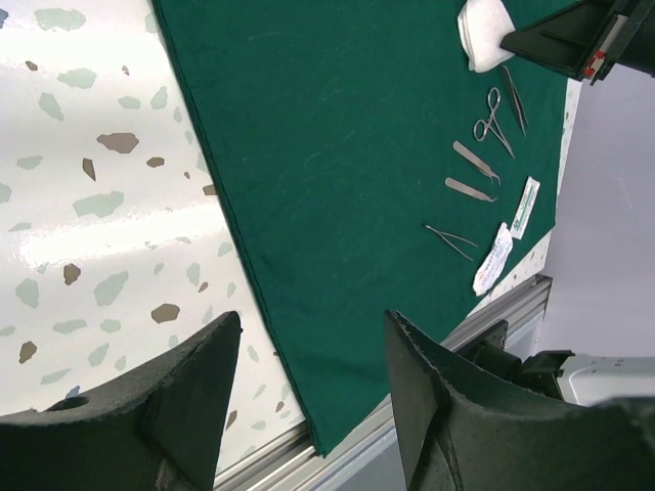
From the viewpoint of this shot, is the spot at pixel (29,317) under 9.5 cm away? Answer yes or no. no
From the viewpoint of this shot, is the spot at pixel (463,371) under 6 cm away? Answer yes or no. no
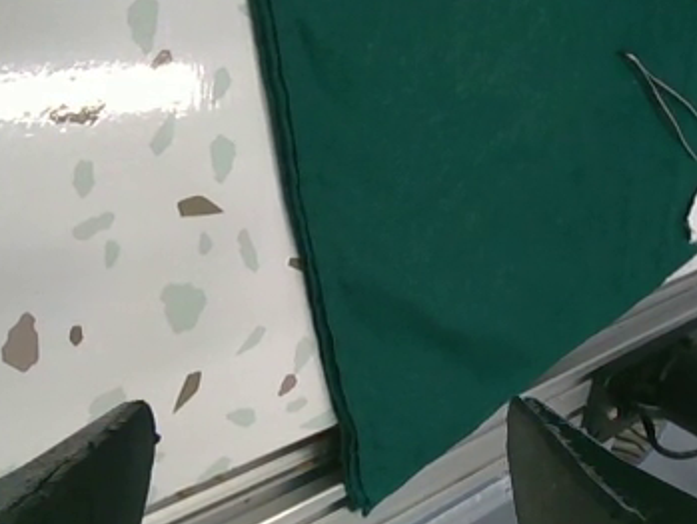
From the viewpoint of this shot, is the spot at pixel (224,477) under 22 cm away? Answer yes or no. no
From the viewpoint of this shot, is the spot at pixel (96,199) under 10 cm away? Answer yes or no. no
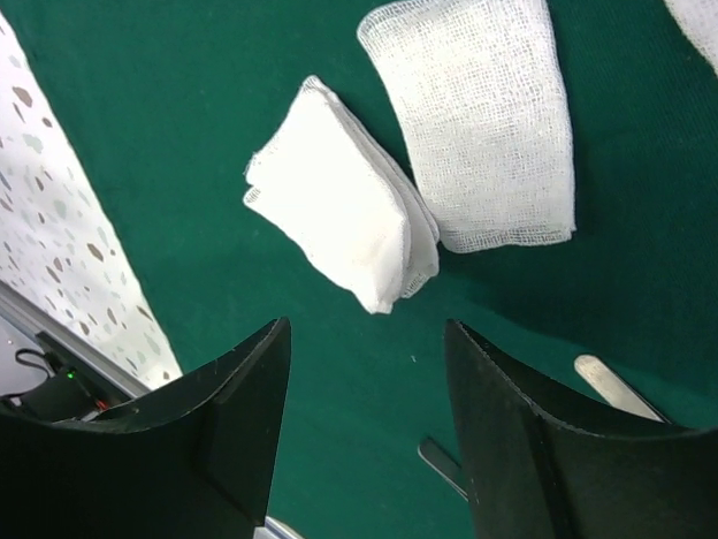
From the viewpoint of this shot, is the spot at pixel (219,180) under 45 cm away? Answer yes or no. yes
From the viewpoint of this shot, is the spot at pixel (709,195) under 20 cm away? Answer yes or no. yes
